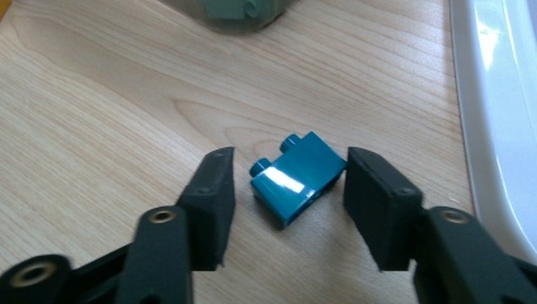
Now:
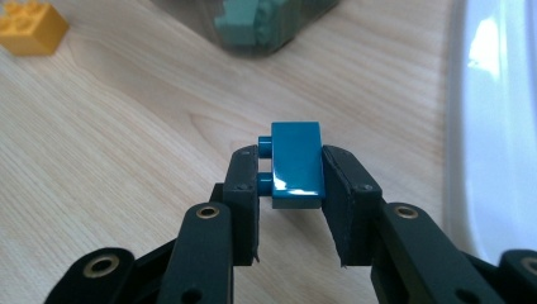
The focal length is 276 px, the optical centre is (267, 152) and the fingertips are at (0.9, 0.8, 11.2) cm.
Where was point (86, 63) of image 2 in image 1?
[36, 44]
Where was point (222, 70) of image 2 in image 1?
[206, 48]
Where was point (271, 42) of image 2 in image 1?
[262, 16]
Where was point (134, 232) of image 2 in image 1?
[116, 243]
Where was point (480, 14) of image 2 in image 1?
out of view
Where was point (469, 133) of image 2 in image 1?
[489, 108]
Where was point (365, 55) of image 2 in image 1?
[364, 28]
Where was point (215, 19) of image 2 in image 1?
out of view
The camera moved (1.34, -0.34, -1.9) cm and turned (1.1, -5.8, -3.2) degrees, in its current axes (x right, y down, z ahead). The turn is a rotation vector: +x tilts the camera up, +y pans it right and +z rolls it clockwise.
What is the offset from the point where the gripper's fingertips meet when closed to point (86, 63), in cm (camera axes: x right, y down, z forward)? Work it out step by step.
In image 1: (36, 44)
Lens distortion: small
With the camera's turn undone = (36, 44) rotated by (-1.1, 5.8, 3.2) degrees = (87, 47)
Disparity in y = 47 - 63 = -16 px
Pixels from centre = 47 - 152 = -105 px
Depth = (focal length * move down - pixels from centre * move ahead) / disparity = (276 * (-0.34) - (-105) * (-1.9)) / (-16) = (-93.84 - 199.5) / (-16) = -293.34 / (-16) = 18.3 cm
Right of the camera = (x - centre x) * depth / focal length = (86 - 267) * 18.3 / 276 = -12.0 cm
Down from the camera = (y - centre y) * depth / focal length = (63 - 152) * 18.3 / 276 = -5.9 cm
From the fingertips = (right, down, depth) - fingertips = (-12.0, -5.9, 18.3) - (0.9, 0.8, 11.2) = (-12.9, -6.7, 7.1) cm
Would the fingertips close on that exact spot? no
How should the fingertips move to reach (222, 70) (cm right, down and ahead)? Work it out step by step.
In image 1: (206, 48)
Lens distortion: small
With the camera's turn undone = (206, 48) rotated by (-1.1, 5.8, 3.2) degrees = (241, 53)
Disparity in x = 241 - 222 = 19 px
Pixels from centre = 241 - 267 = -26 px
Depth = (focal length * move right - pixels from centre * move ahead) / disparity = (276 * 1.34 - (-26) * (-1.9)) / 19 = (369.84 - 49.4) / 19 = 320.44 / 19 = 16.9 cm
Right of the camera = (x - centre x) * depth / focal length = (222 - 267) * 16.9 / 276 = -2.8 cm
Down from the camera = (y - centre y) * depth / focal length = (70 - 152) * 16.9 / 276 = -5.0 cm
From the fingertips = (right, down, depth) - fingertips = (-2.8, -5.0, 16.9) - (0.9, 0.8, 11.2) = (-3.7, -5.8, 5.7) cm
Would the fingertips close on that exact spot? no
